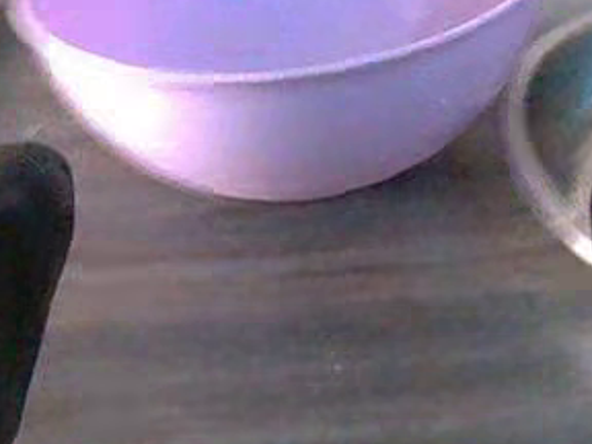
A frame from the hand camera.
Length of the straight line joining pixel (175, 375) and pixel (235, 239)? Measure in mm. Leave out the unit. 43
Which is farther out, pixel (371, 440) or pixel (235, 239)? pixel (235, 239)
depth from camera for pixel (175, 375)
Measure in mm. Leave out the unit. 189
Does the camera see pixel (216, 264) at a greater distance than pixel (350, 416)? yep
